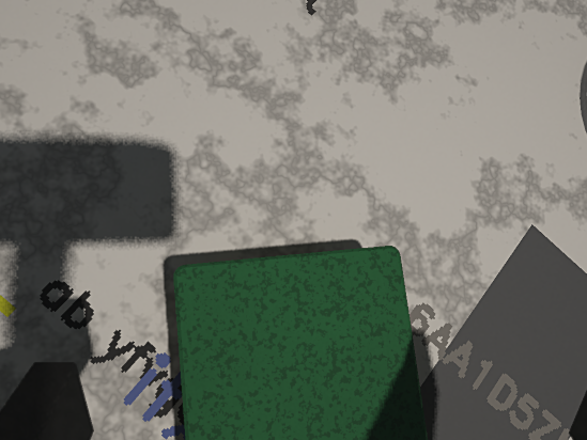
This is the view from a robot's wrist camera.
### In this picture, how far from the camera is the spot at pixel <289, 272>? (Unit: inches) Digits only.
6.0

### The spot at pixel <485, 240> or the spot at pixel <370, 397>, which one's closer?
spot at pixel <370, 397>

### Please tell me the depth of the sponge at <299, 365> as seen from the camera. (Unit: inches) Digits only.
5.9

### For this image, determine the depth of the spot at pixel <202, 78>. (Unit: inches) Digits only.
7.5

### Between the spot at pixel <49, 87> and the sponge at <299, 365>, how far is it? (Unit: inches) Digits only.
5.0

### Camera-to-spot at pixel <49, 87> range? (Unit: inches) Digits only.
7.0

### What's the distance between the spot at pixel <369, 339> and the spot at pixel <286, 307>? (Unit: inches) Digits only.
1.1

